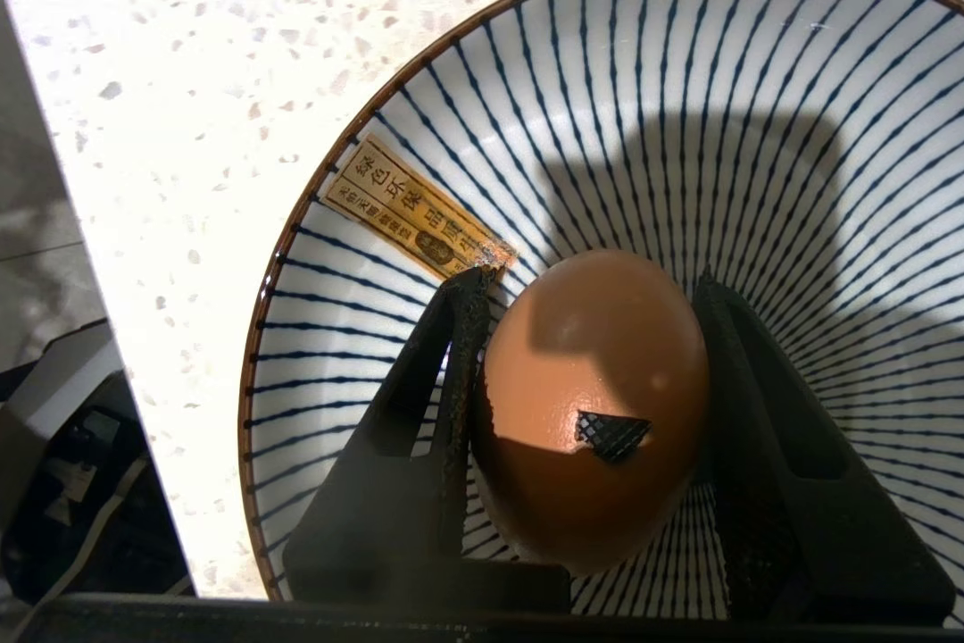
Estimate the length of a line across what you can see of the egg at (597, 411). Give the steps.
Actual span: about 3.9 cm
Edge pixels: (478, 389), (701, 432)
Span in pixels = sqrt((701 - 478)^2 + (432 - 389)^2) = 227 px
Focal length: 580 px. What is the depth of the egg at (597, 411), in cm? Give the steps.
Depth = focal length * actual span / span in pixels = 580 * 3.9 / 227 = 10.0 cm
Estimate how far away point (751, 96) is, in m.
0.113
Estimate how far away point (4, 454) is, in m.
0.681
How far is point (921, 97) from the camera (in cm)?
10.7
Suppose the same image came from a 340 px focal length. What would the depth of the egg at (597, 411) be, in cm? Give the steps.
Depth = focal length * actual span / span in pixels = 340 * 3.9 / 227 = 5.8 cm
